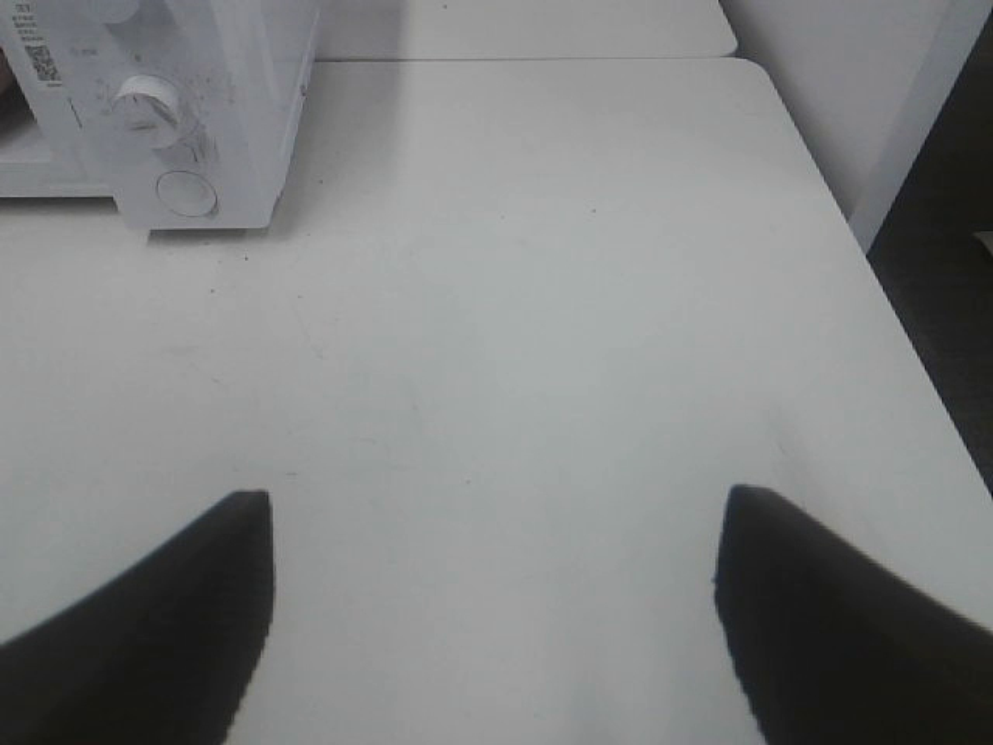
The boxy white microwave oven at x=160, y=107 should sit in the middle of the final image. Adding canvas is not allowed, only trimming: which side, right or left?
Right.

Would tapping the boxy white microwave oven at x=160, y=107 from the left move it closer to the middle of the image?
Yes.

